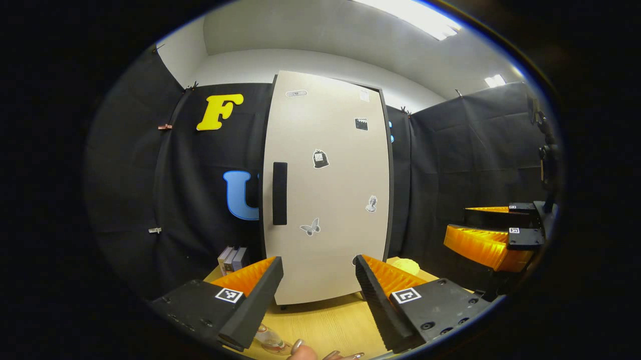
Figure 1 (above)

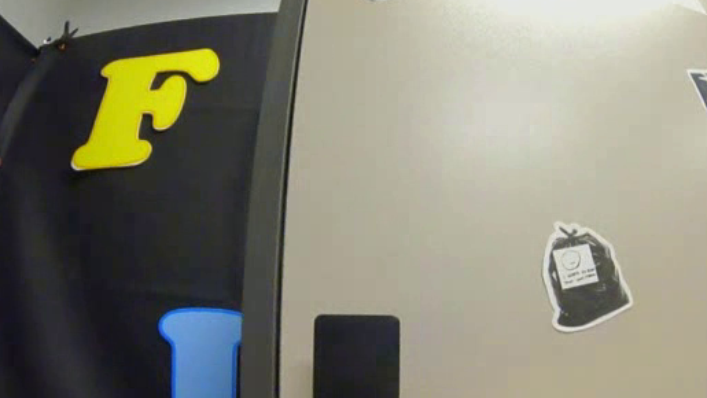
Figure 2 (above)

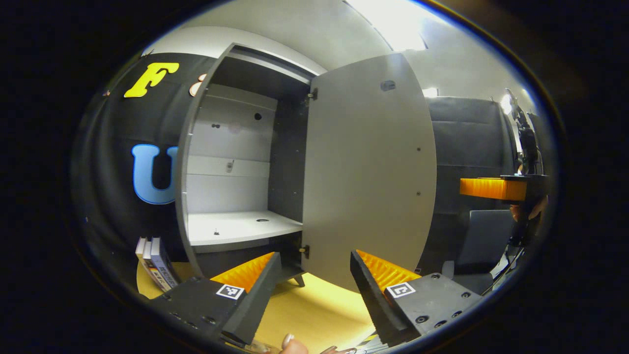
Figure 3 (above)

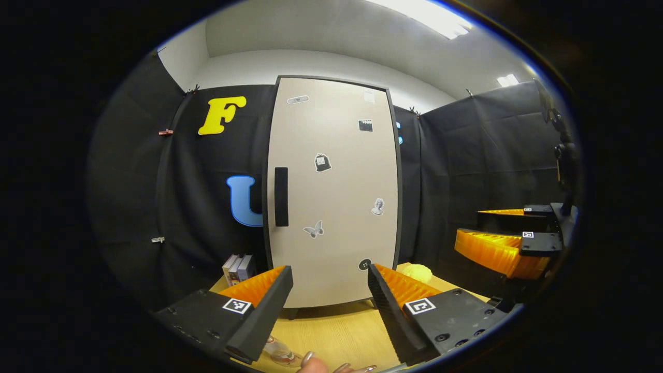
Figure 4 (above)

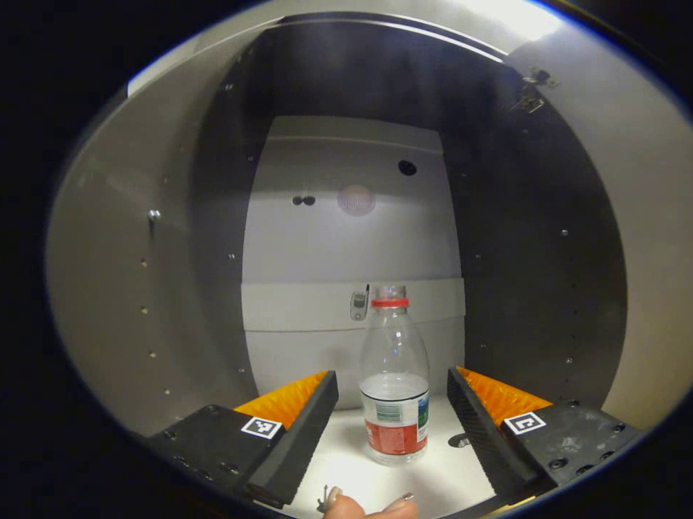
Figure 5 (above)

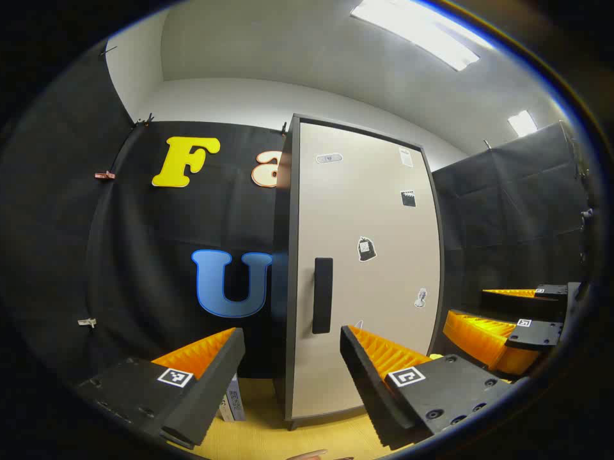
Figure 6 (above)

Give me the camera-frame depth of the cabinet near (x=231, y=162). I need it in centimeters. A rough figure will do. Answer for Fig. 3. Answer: 56 centimeters
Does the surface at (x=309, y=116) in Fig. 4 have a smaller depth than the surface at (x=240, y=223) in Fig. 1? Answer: yes
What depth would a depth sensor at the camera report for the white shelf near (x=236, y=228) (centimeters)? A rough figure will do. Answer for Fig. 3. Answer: 38 centimeters
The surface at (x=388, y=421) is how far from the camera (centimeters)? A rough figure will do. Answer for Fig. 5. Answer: 15 centimeters
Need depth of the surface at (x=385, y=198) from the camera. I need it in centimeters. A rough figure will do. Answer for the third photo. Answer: 31 centimeters
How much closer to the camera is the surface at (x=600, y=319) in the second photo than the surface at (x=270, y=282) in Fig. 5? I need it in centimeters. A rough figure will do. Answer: 16 centimeters
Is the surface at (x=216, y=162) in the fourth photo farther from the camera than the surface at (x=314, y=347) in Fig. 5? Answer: yes
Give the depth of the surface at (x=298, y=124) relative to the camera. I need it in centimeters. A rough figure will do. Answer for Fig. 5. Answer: 37 centimeters
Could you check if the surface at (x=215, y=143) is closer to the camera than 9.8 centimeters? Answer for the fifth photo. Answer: no
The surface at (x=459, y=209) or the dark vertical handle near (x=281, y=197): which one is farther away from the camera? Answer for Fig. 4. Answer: the surface at (x=459, y=209)
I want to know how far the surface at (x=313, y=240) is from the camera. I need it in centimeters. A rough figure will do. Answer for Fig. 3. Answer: 45 centimeters
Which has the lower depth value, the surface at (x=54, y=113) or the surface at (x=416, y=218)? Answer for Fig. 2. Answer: the surface at (x=416, y=218)
